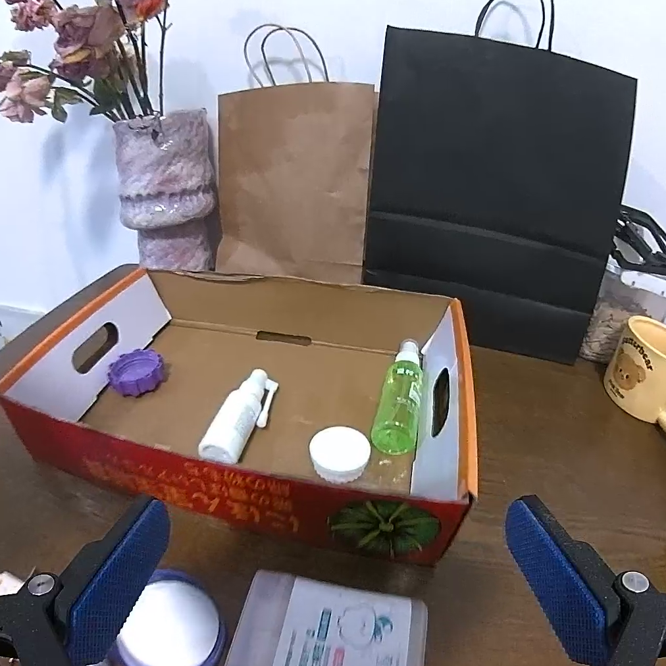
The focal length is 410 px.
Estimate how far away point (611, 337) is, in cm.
38.4
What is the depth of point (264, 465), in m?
0.277
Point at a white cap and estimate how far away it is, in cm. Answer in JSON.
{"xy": [339, 453], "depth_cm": 27.0}
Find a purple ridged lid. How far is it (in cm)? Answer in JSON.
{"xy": [136, 374], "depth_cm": 32.2}
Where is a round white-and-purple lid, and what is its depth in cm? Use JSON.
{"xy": [166, 632], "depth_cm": 17.2}
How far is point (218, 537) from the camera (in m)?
0.229
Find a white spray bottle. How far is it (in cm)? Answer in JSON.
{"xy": [235, 417], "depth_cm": 27.7}
